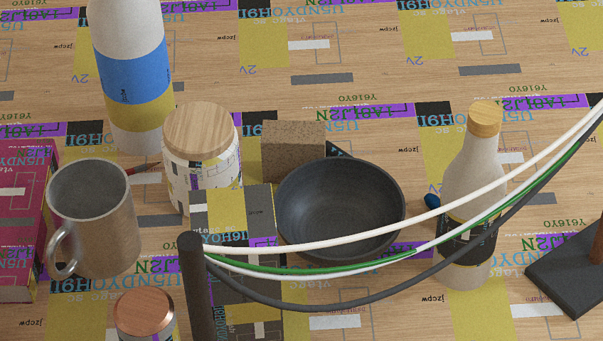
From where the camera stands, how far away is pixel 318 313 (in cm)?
111.1

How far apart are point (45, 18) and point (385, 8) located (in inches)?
16.95

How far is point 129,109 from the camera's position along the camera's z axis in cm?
119.4

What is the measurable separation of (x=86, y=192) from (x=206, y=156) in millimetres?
140

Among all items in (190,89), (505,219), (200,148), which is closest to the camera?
(505,219)

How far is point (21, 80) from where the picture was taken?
1.335 meters

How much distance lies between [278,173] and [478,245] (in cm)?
25.0

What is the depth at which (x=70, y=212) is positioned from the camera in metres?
1.159

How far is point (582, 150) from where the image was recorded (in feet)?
4.090

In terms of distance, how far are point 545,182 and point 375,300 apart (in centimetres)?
18.2

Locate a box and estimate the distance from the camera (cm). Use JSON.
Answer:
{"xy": [240, 228], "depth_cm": 93.4}

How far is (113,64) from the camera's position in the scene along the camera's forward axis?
1.146 m

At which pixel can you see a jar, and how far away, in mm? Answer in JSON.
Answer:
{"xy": [199, 150], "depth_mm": 1109}

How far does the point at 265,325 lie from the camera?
100.8cm

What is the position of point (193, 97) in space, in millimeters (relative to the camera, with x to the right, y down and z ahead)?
(-128, -86, 1311)

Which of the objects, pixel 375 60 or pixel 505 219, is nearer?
pixel 505 219

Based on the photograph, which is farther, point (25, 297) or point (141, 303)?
point (25, 297)

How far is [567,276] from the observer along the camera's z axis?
3.666 feet

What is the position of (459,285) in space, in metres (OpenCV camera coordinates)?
(0.160, 0.116, 1.120)
